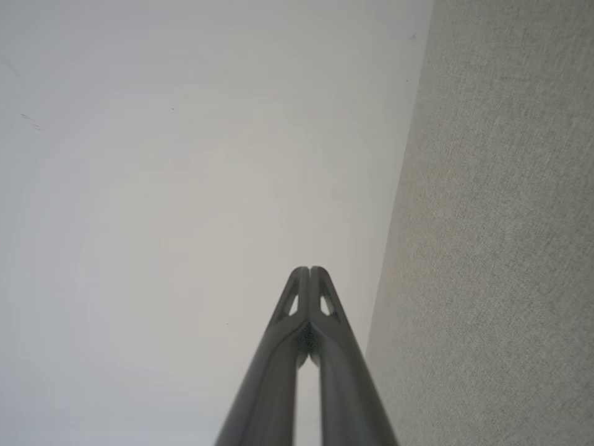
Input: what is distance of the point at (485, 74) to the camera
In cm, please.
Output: 19.7
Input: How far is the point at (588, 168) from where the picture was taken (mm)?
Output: 124
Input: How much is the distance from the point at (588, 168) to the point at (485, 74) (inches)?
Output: 4.1
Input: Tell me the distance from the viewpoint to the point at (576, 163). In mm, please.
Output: 130
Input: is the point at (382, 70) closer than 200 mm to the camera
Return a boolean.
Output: false
